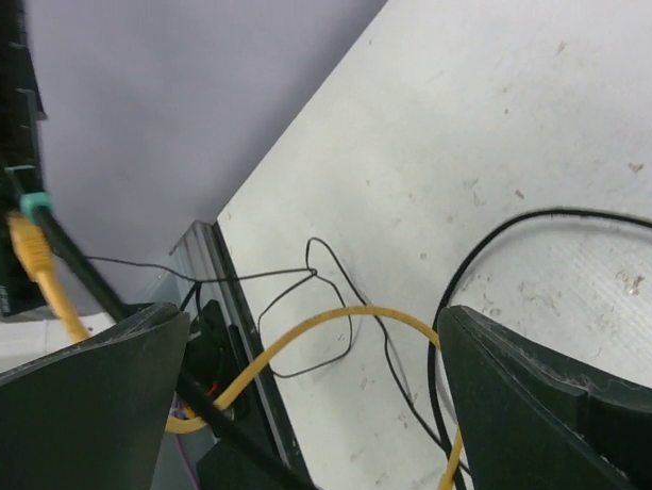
Depth-wise, along the approach, the yellow plug seen at 27,237 lies in front of the fingers by 4.2 centimetres.
The lateral shift required before the jaws line up with the yellow plug seen at 27,237 is 11.5 centimetres left.
